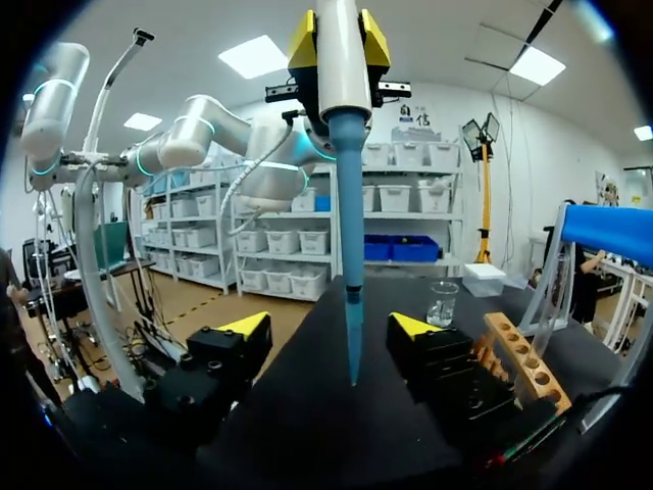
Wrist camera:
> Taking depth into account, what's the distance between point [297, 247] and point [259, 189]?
My estimate is 1.922 m.
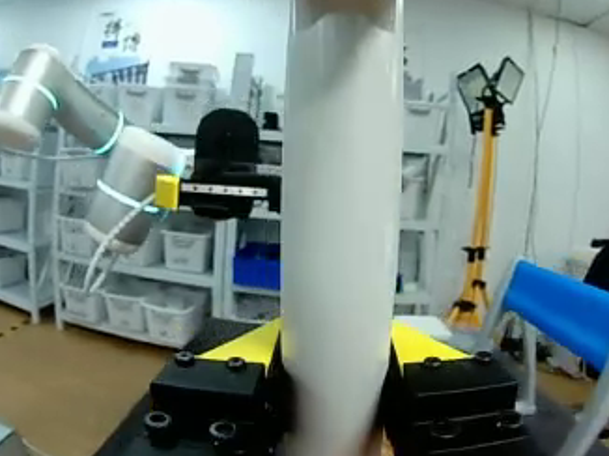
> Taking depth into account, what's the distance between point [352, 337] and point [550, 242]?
My estimate is 3.048 m.
